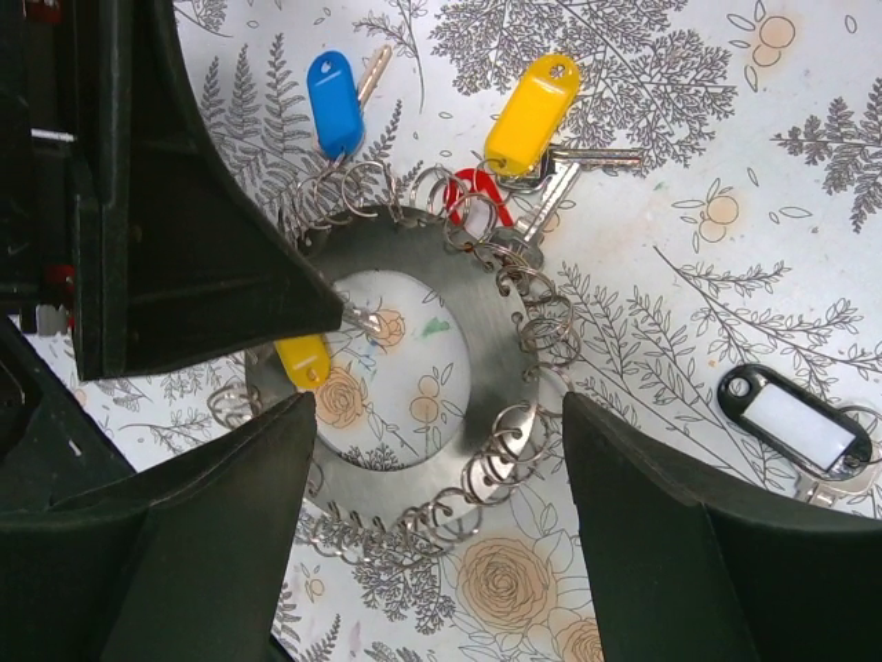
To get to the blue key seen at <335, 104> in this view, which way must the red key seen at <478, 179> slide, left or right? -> left
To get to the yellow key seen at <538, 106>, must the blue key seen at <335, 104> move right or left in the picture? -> right
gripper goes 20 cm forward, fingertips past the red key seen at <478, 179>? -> yes
